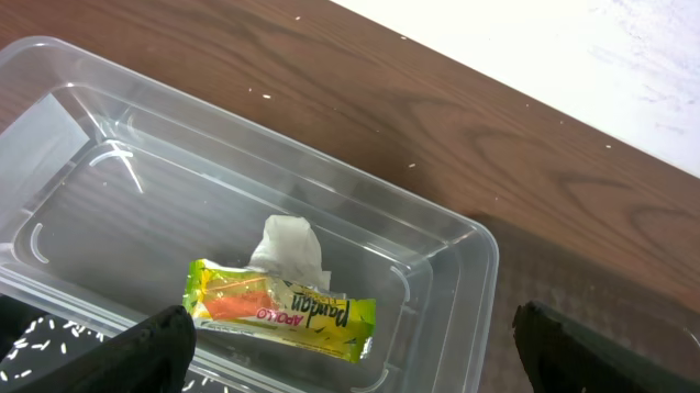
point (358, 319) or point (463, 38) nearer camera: Point (358, 319).
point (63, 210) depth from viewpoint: 10.9 inches.
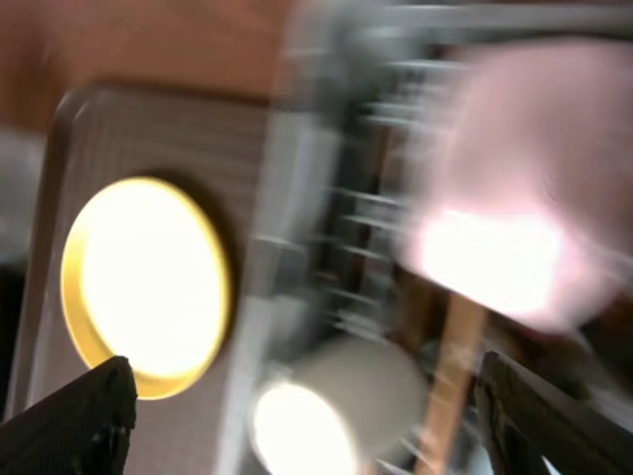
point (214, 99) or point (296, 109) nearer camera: Point (296, 109).
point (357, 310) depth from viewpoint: 11.4 inches.
